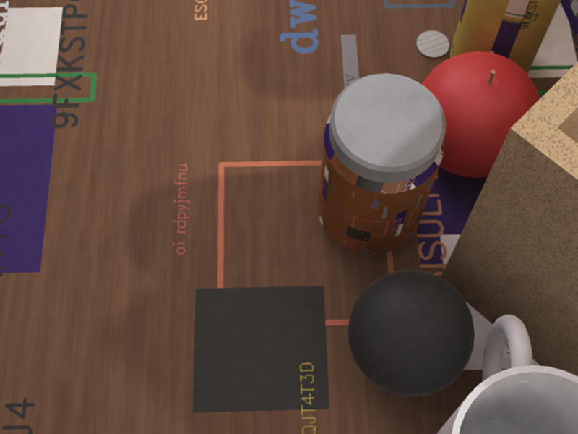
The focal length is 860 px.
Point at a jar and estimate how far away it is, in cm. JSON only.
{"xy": [379, 162], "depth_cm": 42.0}
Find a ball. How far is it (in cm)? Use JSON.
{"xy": [411, 333], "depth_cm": 42.5}
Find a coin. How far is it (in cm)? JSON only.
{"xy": [433, 44], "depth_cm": 57.7}
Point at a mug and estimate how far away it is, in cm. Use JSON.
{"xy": [516, 390], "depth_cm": 41.2}
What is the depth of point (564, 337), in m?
0.441
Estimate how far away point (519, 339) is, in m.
0.401
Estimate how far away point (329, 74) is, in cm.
56.8
